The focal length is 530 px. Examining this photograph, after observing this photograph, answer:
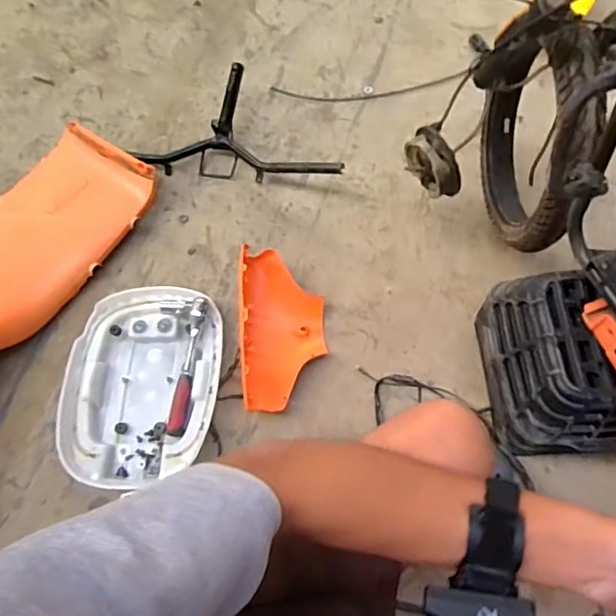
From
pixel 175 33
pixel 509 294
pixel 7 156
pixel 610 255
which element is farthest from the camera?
pixel 175 33

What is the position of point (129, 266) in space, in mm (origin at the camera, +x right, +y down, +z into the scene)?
(-349, -82, 1051)

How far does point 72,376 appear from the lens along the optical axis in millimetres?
925

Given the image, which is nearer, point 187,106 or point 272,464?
point 272,464

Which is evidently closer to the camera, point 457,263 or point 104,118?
point 457,263

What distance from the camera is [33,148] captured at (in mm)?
1191

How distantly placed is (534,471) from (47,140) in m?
1.199

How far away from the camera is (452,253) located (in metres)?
1.033

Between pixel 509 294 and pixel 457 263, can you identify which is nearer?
pixel 509 294

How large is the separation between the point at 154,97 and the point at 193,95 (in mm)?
93

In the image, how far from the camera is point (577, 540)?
1.119ft

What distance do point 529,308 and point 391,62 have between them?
0.795 metres

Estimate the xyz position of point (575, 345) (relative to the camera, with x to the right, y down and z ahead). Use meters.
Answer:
(0.361, 0.050, 0.712)

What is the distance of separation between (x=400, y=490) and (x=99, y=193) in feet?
2.991

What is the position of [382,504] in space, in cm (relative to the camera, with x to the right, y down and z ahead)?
(5.0, 13.0, 35.3)

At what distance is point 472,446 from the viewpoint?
445mm

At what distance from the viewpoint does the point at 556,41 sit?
719 millimetres

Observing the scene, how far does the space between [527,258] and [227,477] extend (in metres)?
0.850

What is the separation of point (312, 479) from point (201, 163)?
3.093 feet

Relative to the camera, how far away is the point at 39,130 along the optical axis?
3.987 ft

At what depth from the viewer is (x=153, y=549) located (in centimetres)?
27.6

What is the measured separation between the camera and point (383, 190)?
1117 mm

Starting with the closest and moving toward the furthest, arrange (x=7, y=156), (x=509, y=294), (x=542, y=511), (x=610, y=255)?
(x=542, y=511) < (x=610, y=255) < (x=509, y=294) < (x=7, y=156)
